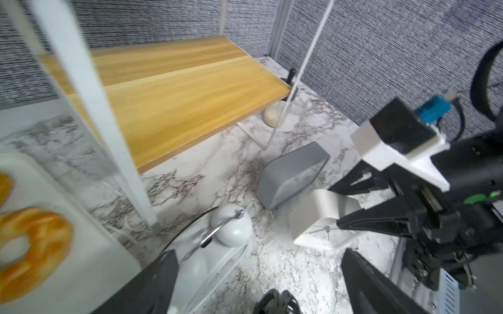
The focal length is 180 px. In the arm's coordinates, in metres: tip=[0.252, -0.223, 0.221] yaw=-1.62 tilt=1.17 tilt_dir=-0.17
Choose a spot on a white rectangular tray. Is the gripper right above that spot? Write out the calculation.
White rectangular tray: at (98, 267)
Going straight down, the gripper lands at: (216, 292)
Error right in the image ≈ -0.156 m
Error up in the image ≈ 0.022 m
Image right, in the arm's axes = (cos(yaw), sin(yaw)) = (cos(-1.62), sin(-1.62)) = (-0.049, -0.999)
Image up, in the arm's axes = (-sin(yaw), cos(yaw)) = (0.999, -0.049)
Move = error right × image right + error up × image up = -0.156 × (-0.049, -0.999) + 0.022 × (0.999, -0.049) = (0.030, 0.155) m
Target = tip + move = (0.252, -0.223) + (0.030, 0.155) = (0.282, -0.068) m
Length of the move = √(0.030² + 0.155²) = 0.158 m
Lined up (within 0.02 m)? 0.158 ≥ 0.02, so no
